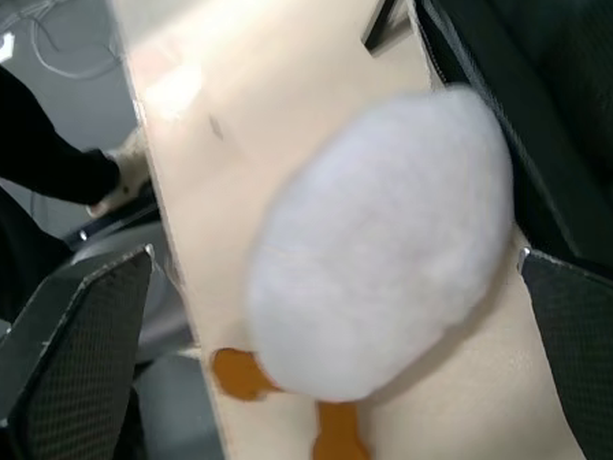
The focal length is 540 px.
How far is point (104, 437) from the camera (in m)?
0.076
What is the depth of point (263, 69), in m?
0.201
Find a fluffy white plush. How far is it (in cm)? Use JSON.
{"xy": [378, 252], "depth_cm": 12.7}
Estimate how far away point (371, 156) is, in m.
0.134
